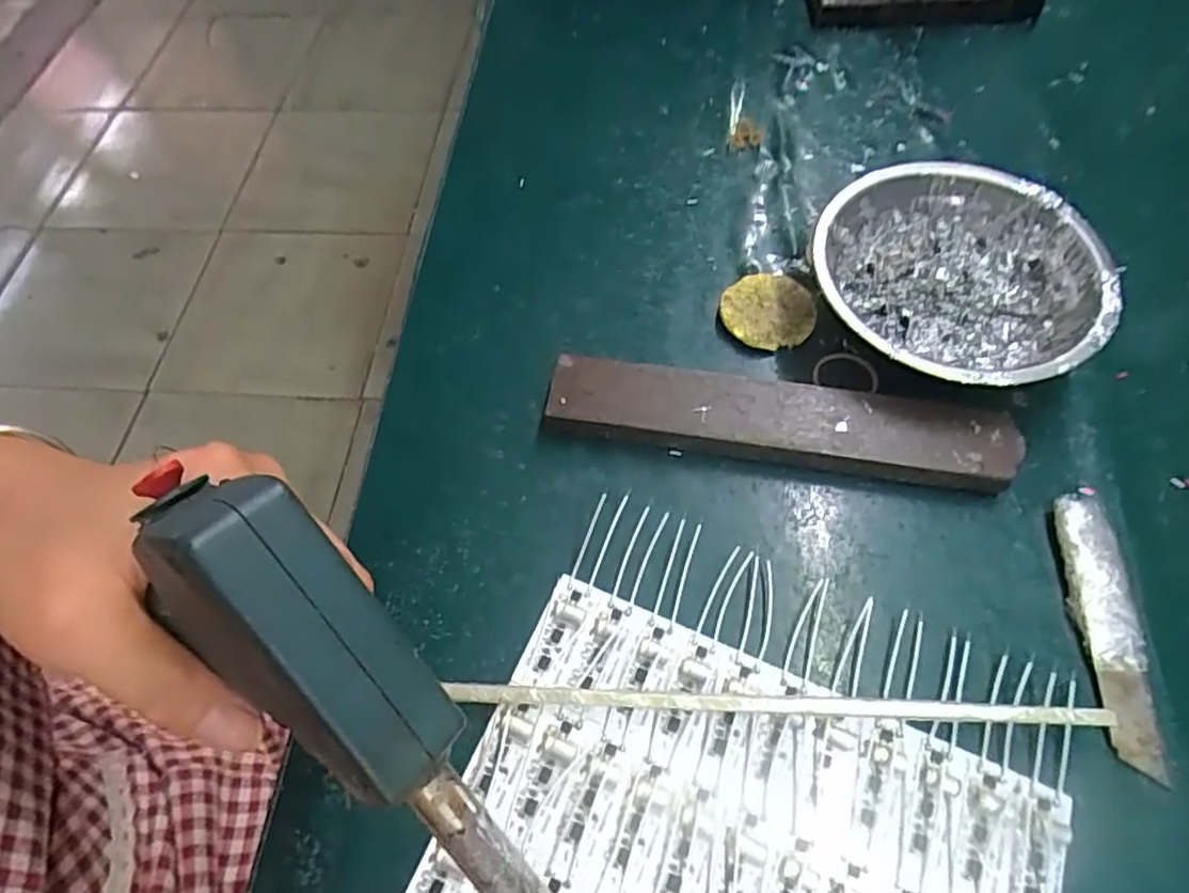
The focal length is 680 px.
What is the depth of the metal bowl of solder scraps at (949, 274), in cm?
31.1
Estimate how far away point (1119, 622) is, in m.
0.25
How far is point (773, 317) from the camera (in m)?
0.33
